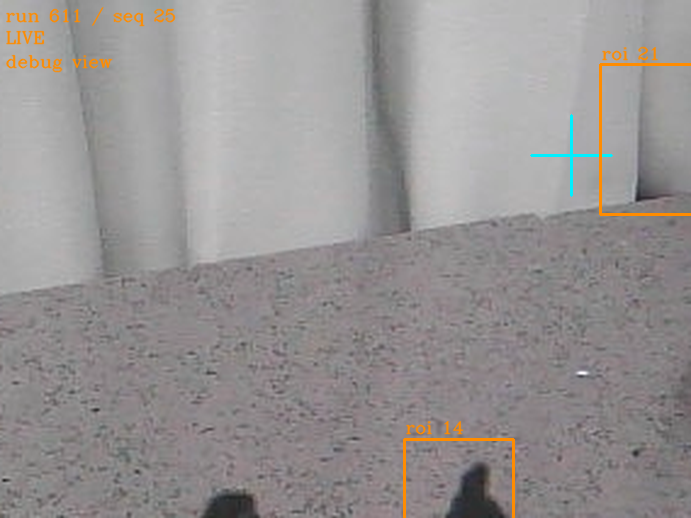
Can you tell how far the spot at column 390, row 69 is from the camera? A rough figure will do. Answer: 57 centimeters
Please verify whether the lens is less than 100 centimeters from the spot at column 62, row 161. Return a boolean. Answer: True
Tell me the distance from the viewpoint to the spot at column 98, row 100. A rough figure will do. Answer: 52 centimeters
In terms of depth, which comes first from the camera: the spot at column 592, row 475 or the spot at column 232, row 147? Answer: The spot at column 592, row 475
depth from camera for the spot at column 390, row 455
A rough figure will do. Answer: 46 centimeters
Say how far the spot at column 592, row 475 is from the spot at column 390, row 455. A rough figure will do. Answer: 8 centimeters
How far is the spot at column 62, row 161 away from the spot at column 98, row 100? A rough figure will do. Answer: 3 centimeters
